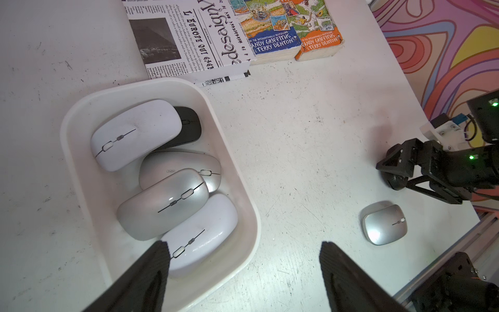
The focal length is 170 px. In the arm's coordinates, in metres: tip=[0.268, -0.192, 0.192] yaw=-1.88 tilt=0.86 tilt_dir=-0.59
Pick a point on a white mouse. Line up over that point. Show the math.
White mouse: at (193, 239)
Where the gripper would land: (215, 233)
Offset right in the picture: about -0.028 m
Offset up in the picture: about -0.007 m
Picture right, in the arm's axes = (cos(yaw), sin(yaw)) = (cos(-1.88), sin(-1.88)) = (-0.304, -0.953)
Picture up, in the arm's axes = (-sin(yaw), cos(yaw)) = (0.953, -0.304)
Move = offset right * picture right + offset up * picture up = -0.028 * (-0.304, -0.953) + (-0.007) * (0.953, -0.304) = (0.002, 0.029) m
Target = tip + move = (0.268, -0.192) + (0.002, 0.029) = (0.270, -0.163) m
Length of the move = sqrt(0.002^2 + 0.029^2) = 0.029 m
Lined up before moving (within 0.02 m)? 0.029 >= 0.02, so no
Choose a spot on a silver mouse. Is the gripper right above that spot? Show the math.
Silver mouse: at (383, 223)
Where the gripper would land: (215, 233)
Offset right in the picture: about 0.314 m
Offset up in the picture: about 0.008 m
Picture right, in the arm's axes = (cos(yaw), sin(yaw)) = (cos(-1.88), sin(-1.88)) = (-0.304, -0.953)
Picture up, in the arm's axes = (-sin(yaw), cos(yaw)) = (0.953, -0.304)
Move = offset right * picture right + offset up * picture up = 0.314 * (-0.304, -0.953) + 0.008 * (0.953, -0.304) = (-0.088, -0.302) m
Target = tip + move = (0.268, -0.192) + (-0.088, -0.302) = (0.180, -0.494) m
Length of the move = sqrt((-0.088)^2 + (-0.302)^2) = 0.315 m
Lined up (within 0.02 m)? 0.315 >= 0.02, so no
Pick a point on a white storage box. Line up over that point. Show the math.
White storage box: at (80, 126)
Where the gripper would land: (215, 233)
Offset right in the picture: about -0.167 m
Offset up in the picture: about 0.114 m
Picture right, in the arm's axes = (cos(yaw), sin(yaw)) = (cos(-1.88), sin(-1.88)) = (-0.304, -0.953)
Picture up, in the arm's axes = (-sin(yaw), cos(yaw)) = (0.953, -0.304)
Move = offset right * picture right + offset up * picture up = -0.167 * (-0.304, -0.953) + 0.114 * (0.953, -0.304) = (0.159, 0.124) m
Target = tip + move = (0.268, -0.192) + (0.159, 0.124) = (0.427, -0.068) m
Length of the move = sqrt(0.159^2 + 0.124^2) = 0.202 m
Lined up before moving (within 0.02 m)? 0.202 >= 0.02, so no
